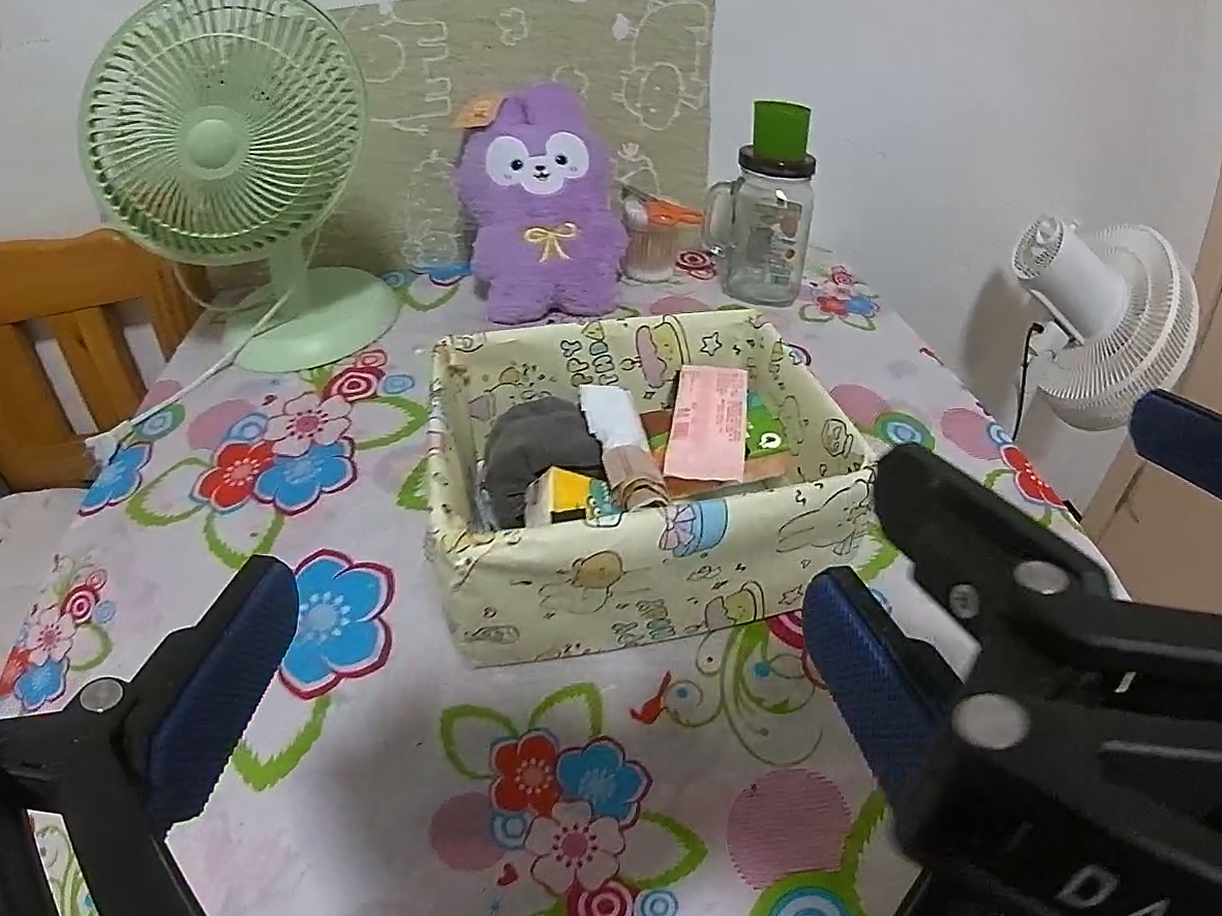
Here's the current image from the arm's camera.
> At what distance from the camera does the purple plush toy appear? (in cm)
about 53.3 centimetres
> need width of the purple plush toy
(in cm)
about 12.4 centimetres
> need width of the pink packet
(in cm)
about 3.8 centimetres
